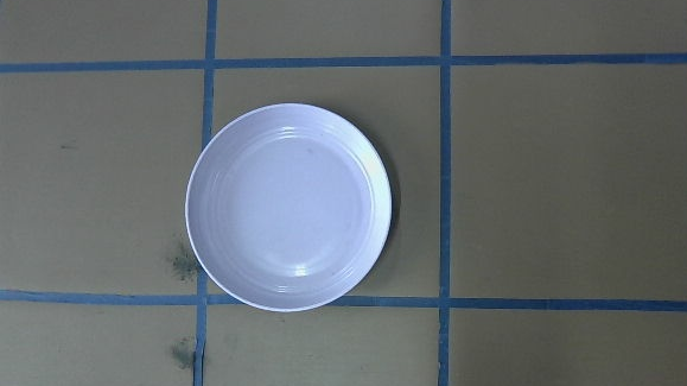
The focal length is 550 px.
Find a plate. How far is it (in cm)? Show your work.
Location: (288, 202)
Opposite edges: (288, 103), (288, 310)
Apparent size = 310 - 103 = 207 px
Actual size ~ 19.3 cm
Distance from the camera = focal length * actual size / apparent size = 550 * 19.3 / 207 = 51.3 cm
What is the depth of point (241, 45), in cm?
54.6
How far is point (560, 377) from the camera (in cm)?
50.8
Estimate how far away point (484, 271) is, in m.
0.52
